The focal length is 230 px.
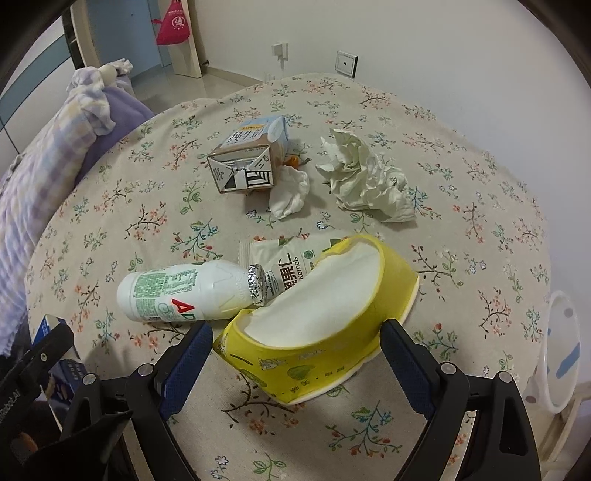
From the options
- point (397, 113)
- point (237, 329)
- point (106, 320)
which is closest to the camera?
point (237, 329)

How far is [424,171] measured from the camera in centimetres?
22.9

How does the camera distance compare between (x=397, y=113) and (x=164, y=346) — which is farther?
(x=397, y=113)

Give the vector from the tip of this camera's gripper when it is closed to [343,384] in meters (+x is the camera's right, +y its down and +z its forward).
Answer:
(0.030, 0.045, 0.003)

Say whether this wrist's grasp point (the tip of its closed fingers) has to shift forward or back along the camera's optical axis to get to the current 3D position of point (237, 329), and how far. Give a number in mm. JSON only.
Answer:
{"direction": "back", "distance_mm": 24}

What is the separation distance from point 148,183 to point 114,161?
0.107m

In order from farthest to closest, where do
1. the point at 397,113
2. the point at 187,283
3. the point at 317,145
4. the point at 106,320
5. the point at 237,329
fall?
the point at 397,113
the point at 317,145
the point at 106,320
the point at 187,283
the point at 237,329

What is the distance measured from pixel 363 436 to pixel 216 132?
36.1cm

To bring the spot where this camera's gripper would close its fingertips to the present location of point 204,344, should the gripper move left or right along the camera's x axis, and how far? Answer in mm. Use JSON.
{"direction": "left", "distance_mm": 46}

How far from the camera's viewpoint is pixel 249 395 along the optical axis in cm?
13.0

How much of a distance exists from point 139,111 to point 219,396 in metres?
0.431

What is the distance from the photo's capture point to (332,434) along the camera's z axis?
0.116 meters

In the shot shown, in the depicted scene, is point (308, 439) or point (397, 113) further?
point (397, 113)

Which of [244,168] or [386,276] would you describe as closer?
[386,276]

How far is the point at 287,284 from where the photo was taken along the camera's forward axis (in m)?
0.159

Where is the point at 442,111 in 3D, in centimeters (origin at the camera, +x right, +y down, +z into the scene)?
(37.8, -38.4, 40.6)

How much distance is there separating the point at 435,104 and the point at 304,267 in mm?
599

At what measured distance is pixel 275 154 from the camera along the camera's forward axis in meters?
0.152

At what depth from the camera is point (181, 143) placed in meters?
0.247

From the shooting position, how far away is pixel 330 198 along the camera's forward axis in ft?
0.675

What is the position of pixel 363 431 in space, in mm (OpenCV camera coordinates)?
(44, 114, 115)

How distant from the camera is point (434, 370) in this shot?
6.7 cm

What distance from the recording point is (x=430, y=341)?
141 millimetres

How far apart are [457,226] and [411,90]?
517mm

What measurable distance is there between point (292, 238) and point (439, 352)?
14.7cm

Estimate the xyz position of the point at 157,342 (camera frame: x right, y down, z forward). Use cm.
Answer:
(-10.7, 6.3, 14.4)

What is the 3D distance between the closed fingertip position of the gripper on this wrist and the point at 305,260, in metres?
0.052
